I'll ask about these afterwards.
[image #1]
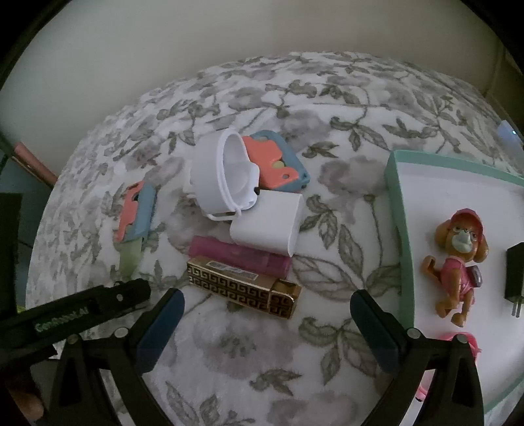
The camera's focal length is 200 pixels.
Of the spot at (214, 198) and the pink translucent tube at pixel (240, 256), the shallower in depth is the spot at (214, 198).
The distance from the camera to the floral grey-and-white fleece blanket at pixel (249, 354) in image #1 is 0.125 m.
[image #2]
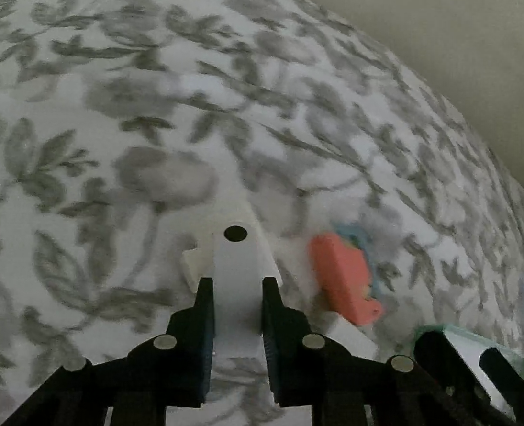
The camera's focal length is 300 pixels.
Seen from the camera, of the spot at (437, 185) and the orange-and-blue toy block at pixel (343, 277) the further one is the spot at (437, 185).
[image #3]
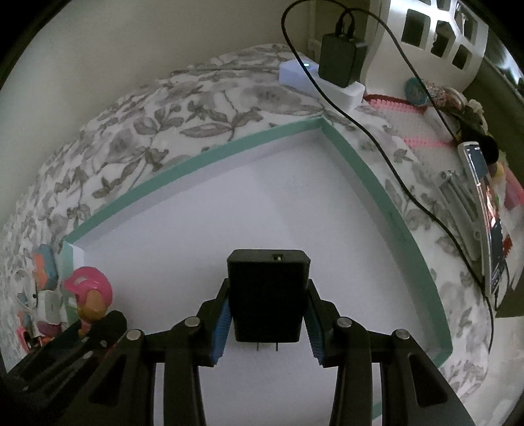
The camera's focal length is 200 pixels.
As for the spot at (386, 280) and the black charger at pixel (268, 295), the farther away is the spot at (386, 280).
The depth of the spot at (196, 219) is 0.160 m.
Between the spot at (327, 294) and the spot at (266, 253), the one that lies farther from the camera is the spot at (327, 294).
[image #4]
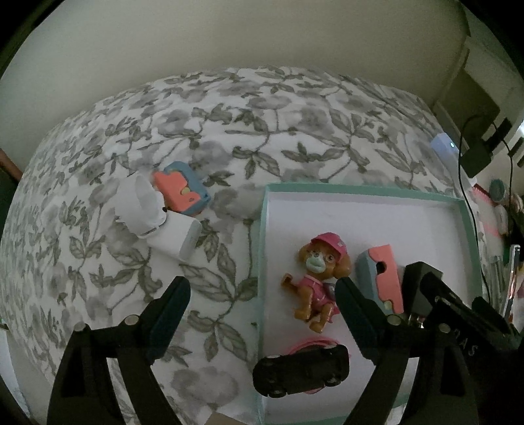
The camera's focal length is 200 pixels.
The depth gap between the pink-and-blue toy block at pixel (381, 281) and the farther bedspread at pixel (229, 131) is 0.099 m.
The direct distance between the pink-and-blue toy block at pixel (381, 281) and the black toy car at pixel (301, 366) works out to 0.104 m.
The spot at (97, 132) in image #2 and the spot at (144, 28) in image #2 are 0.122 m apart.
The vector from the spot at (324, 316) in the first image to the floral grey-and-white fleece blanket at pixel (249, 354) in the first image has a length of 0.059 m.
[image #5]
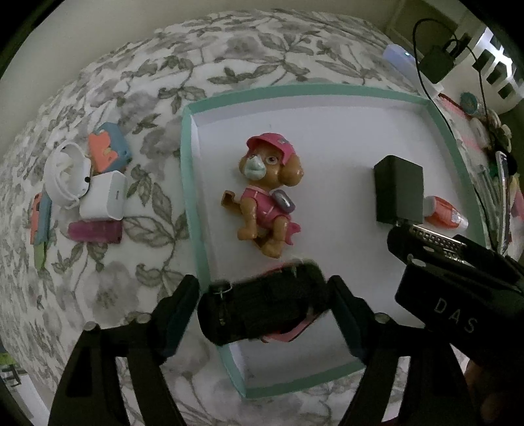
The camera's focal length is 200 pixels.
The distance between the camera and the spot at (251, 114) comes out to 0.168 m.
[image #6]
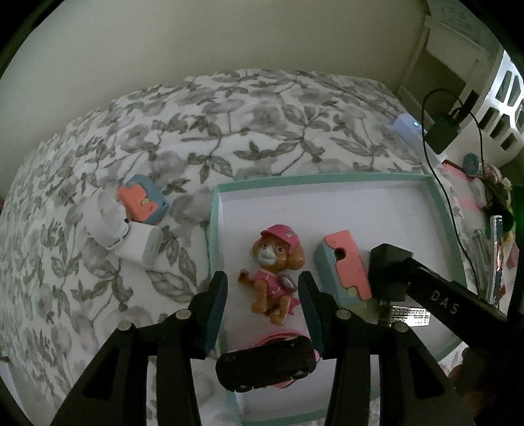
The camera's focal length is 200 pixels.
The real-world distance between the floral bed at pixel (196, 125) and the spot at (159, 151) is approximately 0.074 m.
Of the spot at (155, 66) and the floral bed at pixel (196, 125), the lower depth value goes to the floral bed at pixel (196, 125).
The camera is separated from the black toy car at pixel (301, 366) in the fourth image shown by 0.117 m.
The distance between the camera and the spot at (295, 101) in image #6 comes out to 0.295 m.
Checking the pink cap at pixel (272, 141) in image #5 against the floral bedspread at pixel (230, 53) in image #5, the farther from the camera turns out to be the floral bedspread.
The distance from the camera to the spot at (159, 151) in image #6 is 0.233 m.
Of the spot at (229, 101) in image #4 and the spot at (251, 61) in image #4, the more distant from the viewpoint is the spot at (251, 61) in image #4.
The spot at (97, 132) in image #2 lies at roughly 0.177 m from the camera.
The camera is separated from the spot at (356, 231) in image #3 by 0.150 m.
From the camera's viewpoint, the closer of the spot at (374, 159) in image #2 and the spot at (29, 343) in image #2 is the spot at (29, 343) in image #2.
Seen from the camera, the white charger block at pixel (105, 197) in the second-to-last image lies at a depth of 0.131 m.
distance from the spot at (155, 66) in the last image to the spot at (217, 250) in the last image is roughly 0.481 m
